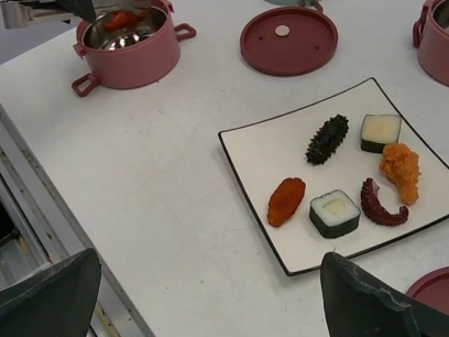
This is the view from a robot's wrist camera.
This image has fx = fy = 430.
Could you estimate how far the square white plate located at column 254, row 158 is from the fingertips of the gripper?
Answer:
About 37.6 centimeters
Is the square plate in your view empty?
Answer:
No, it has food-like items on it.
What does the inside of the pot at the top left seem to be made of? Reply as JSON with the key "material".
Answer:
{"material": "shiny metal"}
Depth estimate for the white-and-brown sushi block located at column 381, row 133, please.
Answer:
About 48.7 centimeters
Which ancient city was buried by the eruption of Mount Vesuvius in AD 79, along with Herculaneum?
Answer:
Pompeii
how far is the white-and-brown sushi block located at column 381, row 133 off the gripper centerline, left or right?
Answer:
17.9 centimeters right
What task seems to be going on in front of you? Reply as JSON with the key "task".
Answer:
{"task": "moving toy food items between a plate and a pot"}
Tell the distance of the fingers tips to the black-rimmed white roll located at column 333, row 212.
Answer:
About 30.7 centimeters
